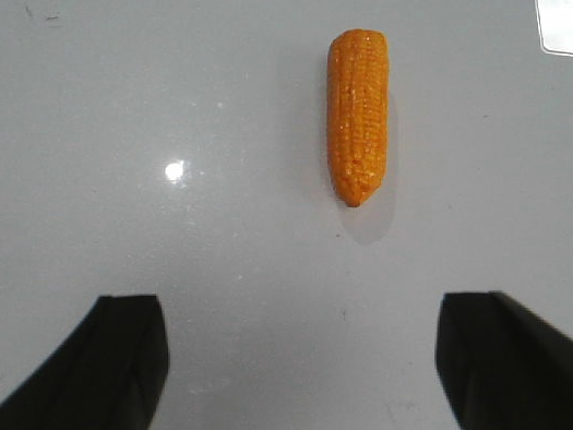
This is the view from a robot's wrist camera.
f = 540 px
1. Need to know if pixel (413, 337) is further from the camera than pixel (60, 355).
yep
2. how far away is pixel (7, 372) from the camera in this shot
Pixel (7, 372) sits about 31.0 cm away.
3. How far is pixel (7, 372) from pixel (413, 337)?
Somewhere around 23.3 cm.
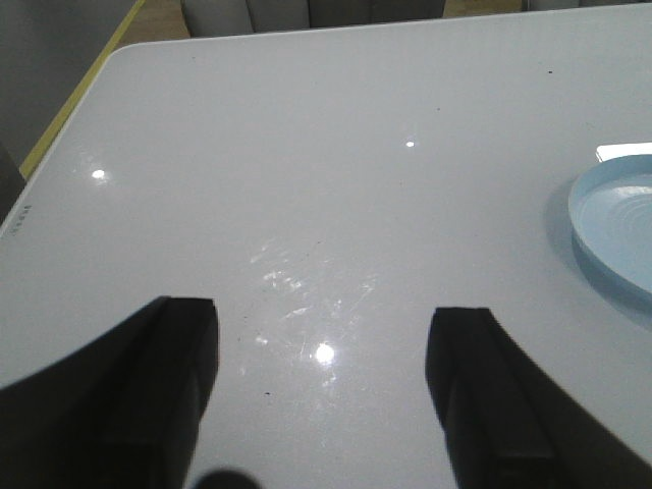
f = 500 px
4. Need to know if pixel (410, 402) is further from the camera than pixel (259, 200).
nope
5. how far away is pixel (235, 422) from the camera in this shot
Pixel (235, 422) sits about 35.2 cm away.
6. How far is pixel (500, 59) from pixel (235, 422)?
Somewhere around 56.7 cm.
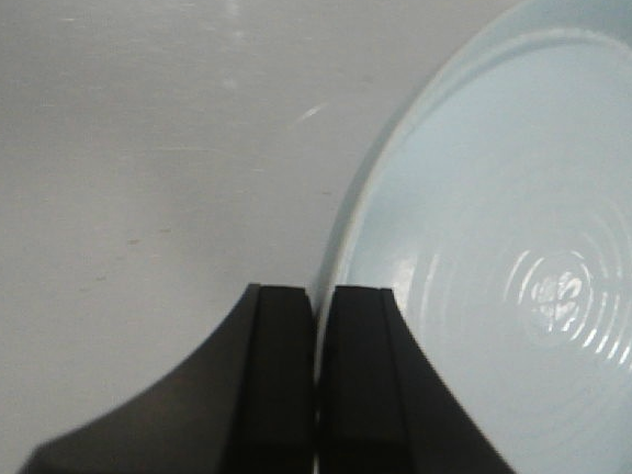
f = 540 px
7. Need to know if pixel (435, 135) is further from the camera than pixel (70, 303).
nope
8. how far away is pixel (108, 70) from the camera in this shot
Pixel (108, 70) sits about 20.8 cm away.
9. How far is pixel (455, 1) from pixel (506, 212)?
Somewhere around 12.6 cm.
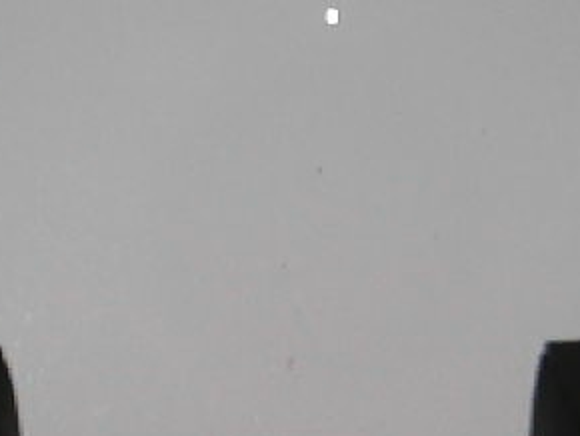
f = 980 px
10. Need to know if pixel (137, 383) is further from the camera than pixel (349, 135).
nope
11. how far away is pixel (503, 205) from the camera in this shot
Pixel (503, 205) sits about 50.7 cm away.
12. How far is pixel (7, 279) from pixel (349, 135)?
Somewhere around 19.5 cm.
